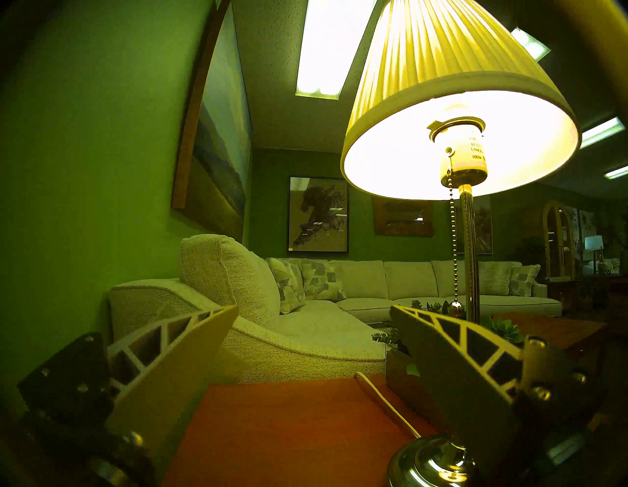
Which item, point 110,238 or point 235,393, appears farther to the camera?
point 110,238

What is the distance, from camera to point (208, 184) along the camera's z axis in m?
1.130

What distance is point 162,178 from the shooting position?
75.9 centimetres

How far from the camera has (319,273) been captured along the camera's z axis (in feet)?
7.812

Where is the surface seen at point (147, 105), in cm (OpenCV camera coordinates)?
(-48.9, -40.6, 61.5)

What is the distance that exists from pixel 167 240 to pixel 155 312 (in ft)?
1.362

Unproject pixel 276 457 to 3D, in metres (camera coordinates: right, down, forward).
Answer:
(-0.047, 0.275, 0.263)

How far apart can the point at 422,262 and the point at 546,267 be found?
218.3 centimetres

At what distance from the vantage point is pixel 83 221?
413 millimetres

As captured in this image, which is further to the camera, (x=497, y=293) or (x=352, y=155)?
(x=497, y=293)

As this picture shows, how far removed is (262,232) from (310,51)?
1.915 meters

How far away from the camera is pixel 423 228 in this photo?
3217 millimetres

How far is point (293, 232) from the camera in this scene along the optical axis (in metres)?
2.910

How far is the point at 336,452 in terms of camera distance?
0.904ft

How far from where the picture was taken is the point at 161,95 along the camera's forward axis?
2.239ft

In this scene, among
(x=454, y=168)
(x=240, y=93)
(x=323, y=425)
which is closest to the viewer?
(x=454, y=168)

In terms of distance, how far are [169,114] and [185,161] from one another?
0.585 feet

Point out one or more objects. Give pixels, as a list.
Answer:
- knob (456,308)
